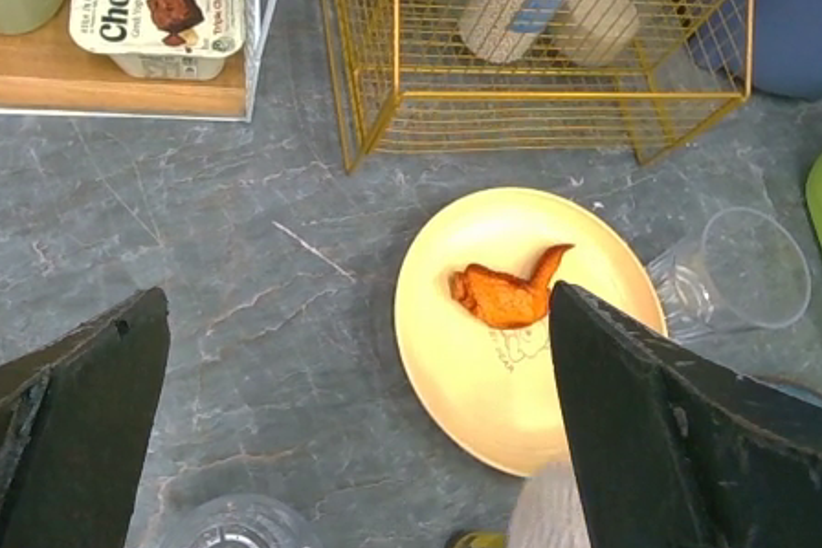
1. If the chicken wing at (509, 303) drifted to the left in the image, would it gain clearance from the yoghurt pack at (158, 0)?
No
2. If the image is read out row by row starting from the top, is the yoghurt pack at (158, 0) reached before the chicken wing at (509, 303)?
Yes
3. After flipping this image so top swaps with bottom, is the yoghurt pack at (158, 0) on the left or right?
Left
